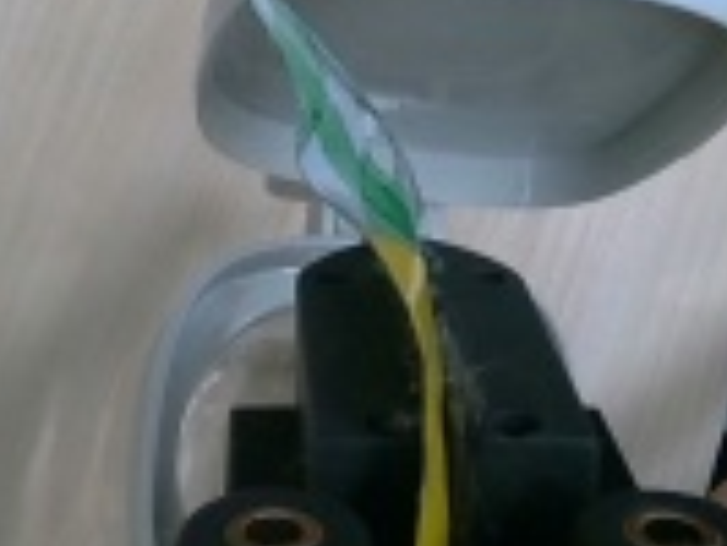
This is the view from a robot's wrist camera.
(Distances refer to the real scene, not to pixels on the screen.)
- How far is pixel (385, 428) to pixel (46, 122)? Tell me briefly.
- Looks like 235 mm.
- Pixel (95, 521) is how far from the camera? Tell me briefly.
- Roughly 284 mm.
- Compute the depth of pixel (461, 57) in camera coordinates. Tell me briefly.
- Estimated at 181 mm.
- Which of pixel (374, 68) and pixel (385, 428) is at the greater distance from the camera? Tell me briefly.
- I think pixel (374, 68).
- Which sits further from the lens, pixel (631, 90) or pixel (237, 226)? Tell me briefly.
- Pixel (237, 226), it's more distant.
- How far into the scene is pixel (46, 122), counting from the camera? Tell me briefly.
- Maybe 301 mm.
